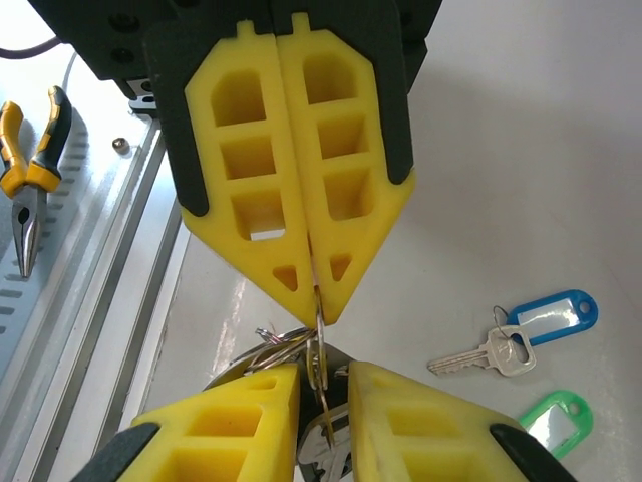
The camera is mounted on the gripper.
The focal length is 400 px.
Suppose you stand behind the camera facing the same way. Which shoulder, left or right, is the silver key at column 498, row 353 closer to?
Right

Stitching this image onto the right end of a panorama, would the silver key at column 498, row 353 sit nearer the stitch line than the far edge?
No

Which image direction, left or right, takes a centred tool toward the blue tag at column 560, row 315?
Right

